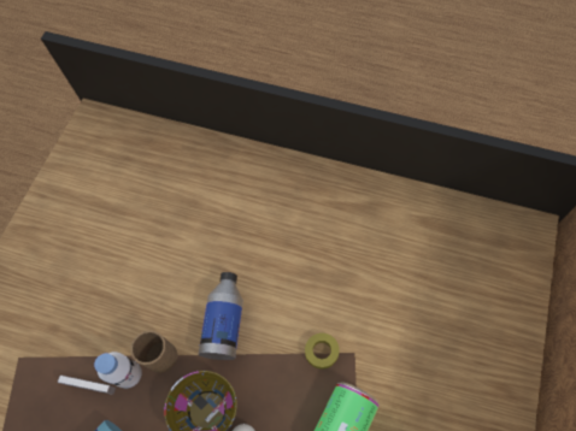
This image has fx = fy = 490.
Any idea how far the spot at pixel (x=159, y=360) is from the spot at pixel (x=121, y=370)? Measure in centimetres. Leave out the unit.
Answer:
5.8
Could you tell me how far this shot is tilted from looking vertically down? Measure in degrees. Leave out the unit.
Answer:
28
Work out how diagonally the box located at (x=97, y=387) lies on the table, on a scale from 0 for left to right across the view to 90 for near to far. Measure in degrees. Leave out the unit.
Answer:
13
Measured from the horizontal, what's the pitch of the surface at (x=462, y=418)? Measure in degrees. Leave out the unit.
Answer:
0
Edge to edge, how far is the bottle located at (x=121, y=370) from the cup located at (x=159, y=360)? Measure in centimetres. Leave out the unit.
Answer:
1.1
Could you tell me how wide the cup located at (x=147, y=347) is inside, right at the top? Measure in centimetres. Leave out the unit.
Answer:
4.8
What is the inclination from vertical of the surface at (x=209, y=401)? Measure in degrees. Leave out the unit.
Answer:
90
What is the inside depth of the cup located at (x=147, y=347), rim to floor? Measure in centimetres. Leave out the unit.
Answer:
7.0
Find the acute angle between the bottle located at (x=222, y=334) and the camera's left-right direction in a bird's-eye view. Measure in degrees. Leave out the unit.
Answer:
84
